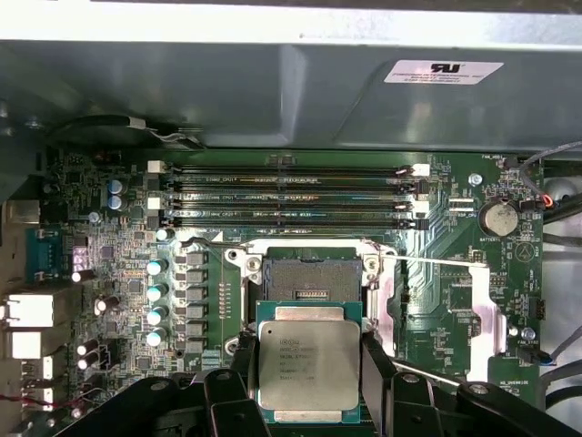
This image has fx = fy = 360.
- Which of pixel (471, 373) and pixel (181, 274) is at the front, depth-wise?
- Pixel (471, 373).
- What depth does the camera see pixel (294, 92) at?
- 129 millimeters.
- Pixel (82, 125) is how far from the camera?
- 159 millimeters.
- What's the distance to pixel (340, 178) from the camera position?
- 217 millimeters.
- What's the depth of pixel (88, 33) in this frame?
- 67 millimeters.
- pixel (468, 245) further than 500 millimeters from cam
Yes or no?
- No.
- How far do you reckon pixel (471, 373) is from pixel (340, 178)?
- 123 millimeters.
